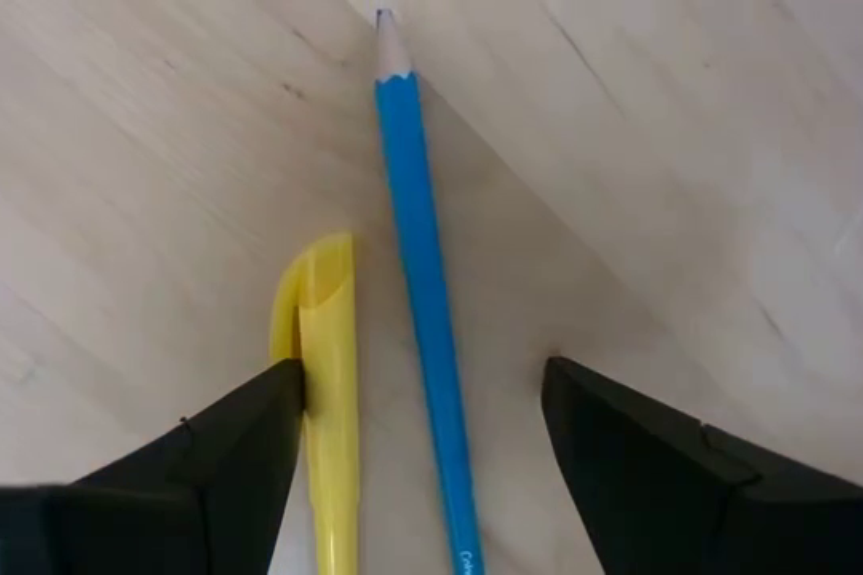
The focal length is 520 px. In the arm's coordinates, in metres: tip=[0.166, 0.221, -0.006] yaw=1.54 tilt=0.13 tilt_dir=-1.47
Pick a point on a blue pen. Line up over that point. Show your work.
Blue pen: pixel (416, 273)
Where the gripper would land: (421, 376)
Gap right in the picture ≈ -0.002 m
Gap up in the picture ≈ 0.024 m
Picture right, in the arm's axes = (cos(yaw), sin(yaw)) = (cos(1.54), sin(1.54)) = (0.031, 1.000)
Picture up, in the arm's axes = (-sin(yaw), cos(yaw)) = (-1.000, 0.031)
Move = gap right × picture right + gap up × picture up = -0.002 × (0.031, 1.000) + 0.024 × (-1.000, 0.031) = (-0.024, -0.001) m
Target = tip + move = (0.166, 0.221) + (-0.024, -0.001) = (0.142, 0.220) m
Length of the move = √((-0.024)² + (-0.001)²) = 0.024 m
Lined up before the move (within 0.02 m)? 0.024 ≥ 0.02, so no
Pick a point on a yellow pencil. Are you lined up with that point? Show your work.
Yellow pencil: pixel (318, 368)
Where the gripper would land: (421, 376)
Gap right in the picture ≈ -0.021 m
Gap up in the picture ≈ 0.003 m
Picture right, in the arm's axes = (cos(yaw), sin(yaw)) = (cos(1.54), sin(1.54)) = (0.031, 1.000)
Picture up, in the arm's axes = (-sin(yaw), cos(yaw)) = (-1.000, 0.031)
Move = gap right × picture right + gap up × picture up = -0.021 × (0.031, 1.000) + 0.003 × (-1.000, 0.031) = (-0.004, -0.021) m
Target = tip + move = (0.166, 0.221) + (-0.004, -0.021) = (0.162, 0.200) m
Length of the move = √((-0.004)² + (-0.021)²) = 0.021 m
Lined up (within 0.02 m)? 0.021 ≥ 0.02, so no
